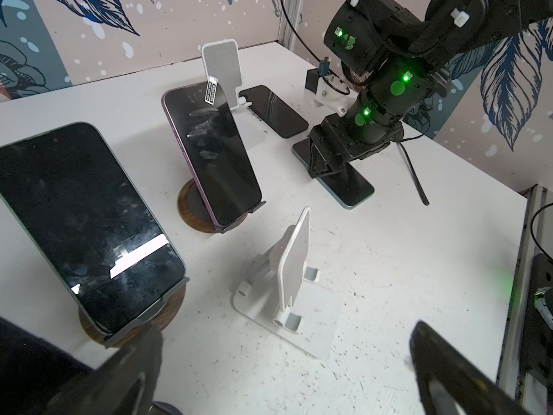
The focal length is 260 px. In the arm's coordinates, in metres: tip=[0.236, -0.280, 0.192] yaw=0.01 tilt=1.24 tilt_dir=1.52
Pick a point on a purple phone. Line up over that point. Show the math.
Purple phone: pixel (203, 123)
Where the gripper would land: (242, 402)
Gap right in the picture ≈ -0.074 m
Gap up in the picture ≈ 0.210 m
Picture right, in the arm's axes = (cos(yaw), sin(yaw)) = (cos(0.01), sin(0.01)) = (1.000, 0.010)
Picture up, in the arm's axes = (-sin(yaw), cos(yaw)) = (-0.010, 1.000)
Move = gap right × picture right + gap up × picture up = -0.074 × (1.000, 0.010) + 0.210 × (-0.010, 1.000) = (-0.076, 0.209) m
Goal = tip + move = (0.236, -0.280) + (-0.076, 0.209) = (0.160, -0.071) m
Distance to move = √((-0.076)² + 0.209²) = 0.222 m
Lined up before moving (within 0.02 m)? 0.222 ≥ 0.02, so no
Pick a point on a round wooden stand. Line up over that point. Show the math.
Round wooden stand: pixel (165, 318)
Where the gripper would land: (242, 402)
Gap right in the picture ≈ -0.080 m
Gap up in the picture ≈ 0.058 m
Picture right, in the arm's axes = (cos(yaw), sin(yaw)) = (cos(0.01), sin(0.01)) = (1.000, 0.010)
Picture up, in the arm's axes = (-sin(yaw), cos(yaw)) = (-0.010, 1.000)
Move = gap right × picture right + gap up × picture up = -0.080 × (1.000, 0.010) + 0.058 × (-0.010, 1.000) = (-0.081, 0.057) m
Goal = tip + move = (0.236, -0.280) + (-0.081, 0.057) = (0.155, -0.223) m
Distance to move = √((-0.081)² + 0.057²) = 0.099 m
Lined up before moving (within 0.02 m)? 0.099 ≥ 0.02, so no
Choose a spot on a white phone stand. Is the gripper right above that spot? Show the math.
White phone stand: pixel (261, 299)
Where the gripper would land: (242, 402)
Gap right in the picture ≈ 0.012 m
Gap up in the picture ≈ 0.082 m
Picture right, in the arm's axes = (cos(yaw), sin(yaw)) = (cos(0.01), sin(0.01)) = (1.000, 0.010)
Picture up, in the arm's axes = (-sin(yaw), cos(yaw)) = (-0.010, 1.000)
Move = gap right × picture right + gap up × picture up = 0.012 × (1.000, 0.010) + 0.082 × (-0.010, 1.000) = (0.011, 0.082) m
Goal = tip + move = (0.236, -0.280) + (0.011, 0.082) = (0.247, -0.198) m
Distance to move = √(0.011² + 0.082²) = 0.083 m
Lined up (within 0.02 m)? 0.083 ≥ 0.02, so no
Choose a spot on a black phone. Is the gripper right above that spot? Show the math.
Black phone: pixel (350, 188)
Where the gripper would land: (242, 402)
Gap right in the picture ≈ 0.144 m
Gap up in the picture ≈ 0.254 m
Picture right, in the arm's axes = (cos(yaw), sin(yaw)) = (cos(0.01), sin(0.01)) = (1.000, 0.010)
Picture up, in the arm's axes = (-sin(yaw), cos(yaw)) = (-0.010, 1.000)
Move = gap right × picture right + gap up × picture up = 0.144 × (1.000, 0.010) + 0.254 × (-0.010, 1.000) = (0.141, 0.255) m
Goal = tip + move = (0.236, -0.280) + (0.141, 0.255) = (0.377, -0.025) m
Distance to move = √(0.141² + 0.255²) = 0.291 m
Lined up (within 0.02 m)? 0.291 ≥ 0.02, so no
